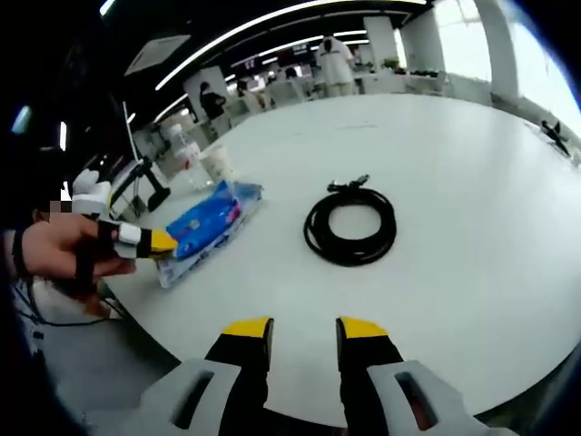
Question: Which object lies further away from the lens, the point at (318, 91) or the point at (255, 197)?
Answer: My answer is the point at (318, 91).

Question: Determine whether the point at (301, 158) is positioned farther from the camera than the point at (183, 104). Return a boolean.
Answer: False

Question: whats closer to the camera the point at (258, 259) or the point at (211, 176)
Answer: It's the point at (258, 259).

